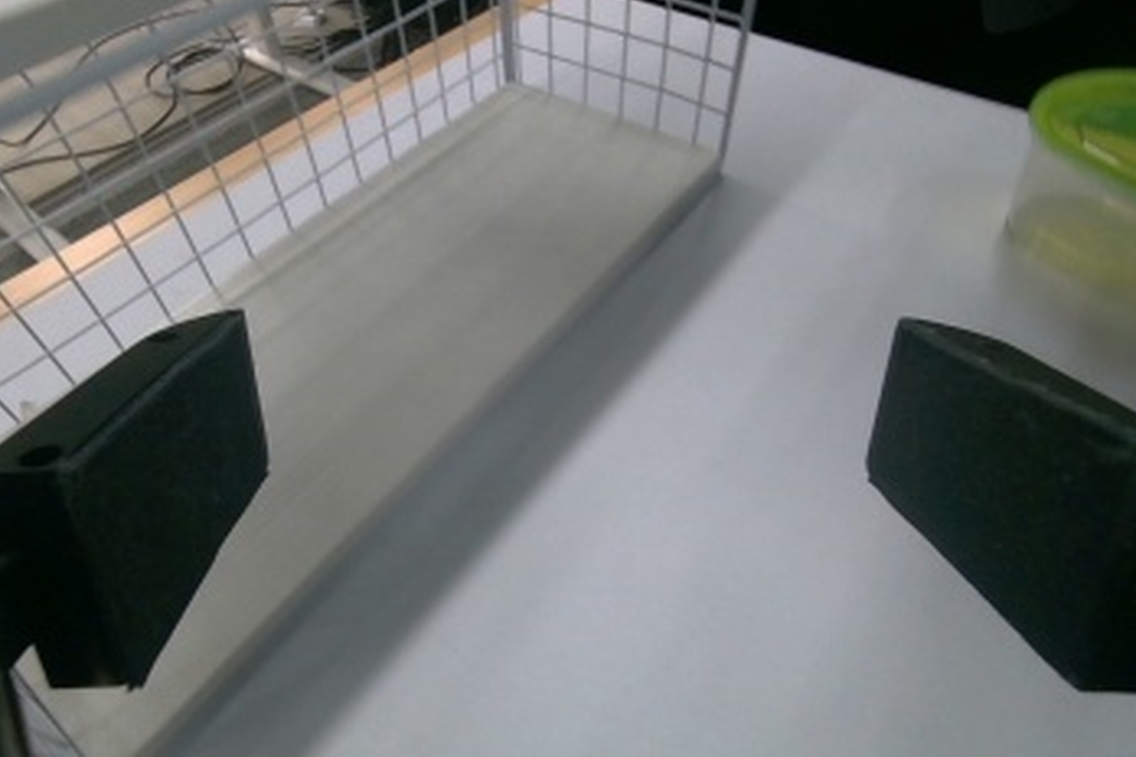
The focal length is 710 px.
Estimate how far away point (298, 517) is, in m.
0.26
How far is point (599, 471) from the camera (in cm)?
28.7
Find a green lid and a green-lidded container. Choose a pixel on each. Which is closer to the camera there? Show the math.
Green lid: at (1121, 119), depth ≈ 34.5 cm
Green-lidded container: at (1111, 194), depth ≈ 31.3 cm
Depths: 31.3 < 34.5
Closer: green-lidded container
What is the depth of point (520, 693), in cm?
23.3
